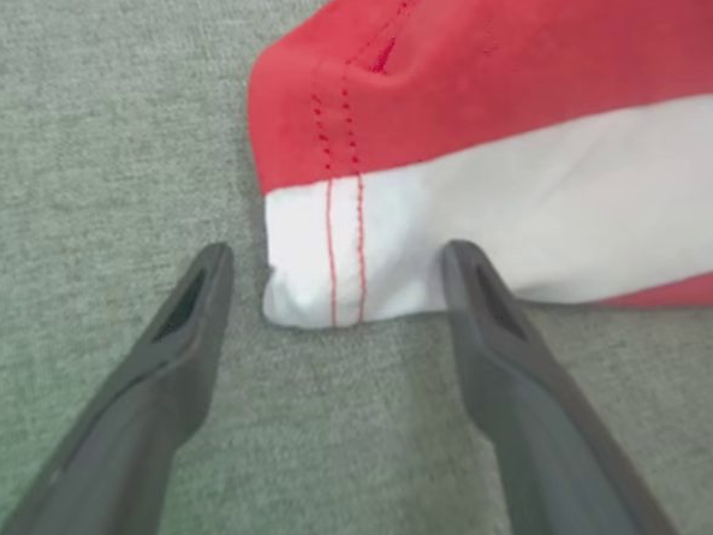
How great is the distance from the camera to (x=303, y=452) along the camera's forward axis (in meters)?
0.10

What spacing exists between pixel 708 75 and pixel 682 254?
0.135ft

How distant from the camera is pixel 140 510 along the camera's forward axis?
6.9 centimetres

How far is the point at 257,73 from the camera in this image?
0.11 m

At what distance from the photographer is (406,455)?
0.10 metres

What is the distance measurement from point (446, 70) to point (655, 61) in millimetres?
49

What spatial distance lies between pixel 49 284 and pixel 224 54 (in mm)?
60

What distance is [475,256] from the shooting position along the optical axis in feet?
0.35

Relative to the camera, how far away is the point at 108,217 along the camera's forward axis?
102 millimetres

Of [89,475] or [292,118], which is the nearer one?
[89,475]

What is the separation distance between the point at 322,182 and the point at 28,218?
0.05 m

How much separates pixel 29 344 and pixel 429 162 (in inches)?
2.99

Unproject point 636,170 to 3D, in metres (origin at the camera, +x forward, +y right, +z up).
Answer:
(0.123, 0.059, 0.021)

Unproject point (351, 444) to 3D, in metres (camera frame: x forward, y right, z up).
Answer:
(0.097, -0.001, -0.029)

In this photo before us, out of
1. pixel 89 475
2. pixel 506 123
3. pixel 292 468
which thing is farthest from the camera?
pixel 506 123

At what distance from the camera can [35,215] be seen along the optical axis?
99 mm

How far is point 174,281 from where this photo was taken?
0.10 m

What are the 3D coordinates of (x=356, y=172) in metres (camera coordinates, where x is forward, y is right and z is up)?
(0.106, 0.000, 0.018)

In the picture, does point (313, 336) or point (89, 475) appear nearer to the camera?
point (89, 475)

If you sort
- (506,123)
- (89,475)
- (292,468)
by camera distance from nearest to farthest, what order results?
(89,475) < (292,468) < (506,123)

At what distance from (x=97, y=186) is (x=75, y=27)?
40 millimetres

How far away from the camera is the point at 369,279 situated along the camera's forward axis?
10.5cm

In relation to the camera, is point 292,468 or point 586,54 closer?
point 292,468
